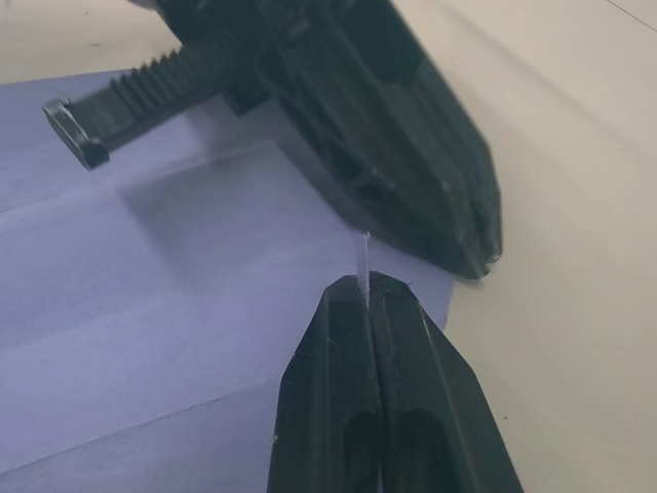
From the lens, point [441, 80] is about 9.6 cm away.
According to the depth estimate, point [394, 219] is 9.7 cm from the camera.
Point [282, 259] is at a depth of 10.5 cm.
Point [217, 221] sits 10.9 cm from the camera.
